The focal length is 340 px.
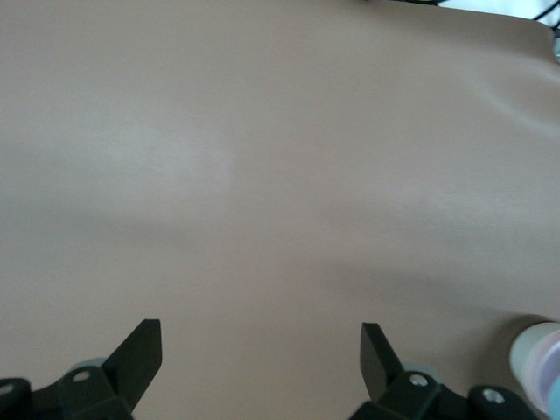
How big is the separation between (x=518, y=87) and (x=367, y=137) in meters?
0.207

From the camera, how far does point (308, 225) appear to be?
454 millimetres

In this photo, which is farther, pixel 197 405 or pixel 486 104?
pixel 197 405

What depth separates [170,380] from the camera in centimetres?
47.0

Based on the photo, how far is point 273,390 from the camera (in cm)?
46.9

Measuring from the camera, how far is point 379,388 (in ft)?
0.392

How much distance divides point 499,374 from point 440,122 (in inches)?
13.93

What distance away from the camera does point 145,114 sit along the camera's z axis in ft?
1.468

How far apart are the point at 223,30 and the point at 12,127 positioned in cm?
31.1

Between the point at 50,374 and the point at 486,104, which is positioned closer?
the point at 486,104

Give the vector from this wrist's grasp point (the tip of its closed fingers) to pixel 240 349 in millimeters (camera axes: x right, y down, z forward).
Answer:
(-48, 125, 302)

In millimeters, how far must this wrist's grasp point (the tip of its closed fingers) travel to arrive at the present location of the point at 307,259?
296

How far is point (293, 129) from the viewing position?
44.6cm

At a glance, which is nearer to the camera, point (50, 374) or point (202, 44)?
point (202, 44)

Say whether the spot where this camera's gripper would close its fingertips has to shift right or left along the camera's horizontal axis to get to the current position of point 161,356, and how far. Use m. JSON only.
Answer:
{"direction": "left", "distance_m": 0.043}

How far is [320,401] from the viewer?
1.538 ft

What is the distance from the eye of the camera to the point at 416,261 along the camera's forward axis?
455 millimetres

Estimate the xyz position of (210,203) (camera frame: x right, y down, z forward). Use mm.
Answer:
(-97, -14, 454)

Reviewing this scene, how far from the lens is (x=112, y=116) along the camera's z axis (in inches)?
17.65

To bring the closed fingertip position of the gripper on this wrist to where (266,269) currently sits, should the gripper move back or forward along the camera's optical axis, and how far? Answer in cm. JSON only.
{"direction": "forward", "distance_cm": 29.4}

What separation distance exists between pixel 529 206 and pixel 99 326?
1.993ft

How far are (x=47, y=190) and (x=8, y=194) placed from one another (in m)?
0.055

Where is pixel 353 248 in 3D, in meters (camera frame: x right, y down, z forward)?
(0.094, 0.047, 0.455)

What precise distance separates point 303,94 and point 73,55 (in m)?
0.307

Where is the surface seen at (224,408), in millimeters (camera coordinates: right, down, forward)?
(-82, 272, 471)
